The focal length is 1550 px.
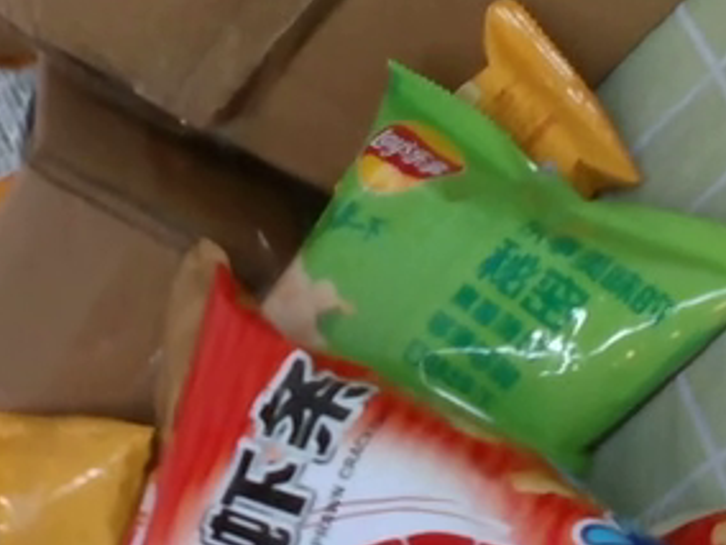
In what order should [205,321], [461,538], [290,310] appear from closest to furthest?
1. [461,538]
2. [205,321]
3. [290,310]

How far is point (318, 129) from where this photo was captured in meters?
0.52

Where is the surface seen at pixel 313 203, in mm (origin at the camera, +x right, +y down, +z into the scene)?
(-18, -25, 566)

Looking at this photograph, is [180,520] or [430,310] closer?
[180,520]

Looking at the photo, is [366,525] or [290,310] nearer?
[366,525]

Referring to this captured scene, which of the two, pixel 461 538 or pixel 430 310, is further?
pixel 430 310

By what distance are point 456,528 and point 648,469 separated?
100 millimetres

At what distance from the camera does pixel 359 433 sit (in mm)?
368

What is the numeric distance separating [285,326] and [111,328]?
0.321 feet

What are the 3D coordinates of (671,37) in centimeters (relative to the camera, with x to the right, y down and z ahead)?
(9.7, -7.5, 51.1)

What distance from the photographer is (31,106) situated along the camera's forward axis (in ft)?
1.75

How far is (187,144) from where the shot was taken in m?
0.53

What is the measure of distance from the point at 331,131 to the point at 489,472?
0.19 meters

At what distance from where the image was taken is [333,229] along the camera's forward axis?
45.8 cm

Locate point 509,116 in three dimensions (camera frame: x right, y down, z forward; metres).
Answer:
(0.045, -0.048, 0.487)

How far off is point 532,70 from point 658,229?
0.274 feet

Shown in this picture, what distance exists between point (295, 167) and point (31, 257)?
0.10 metres

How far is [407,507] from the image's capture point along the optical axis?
1.161 feet

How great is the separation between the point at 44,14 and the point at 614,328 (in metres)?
0.20

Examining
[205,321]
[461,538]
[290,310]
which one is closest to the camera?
[461,538]

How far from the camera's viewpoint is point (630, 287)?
1.378ft

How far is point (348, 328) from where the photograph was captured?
43.4 centimetres

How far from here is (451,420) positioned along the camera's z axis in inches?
14.71
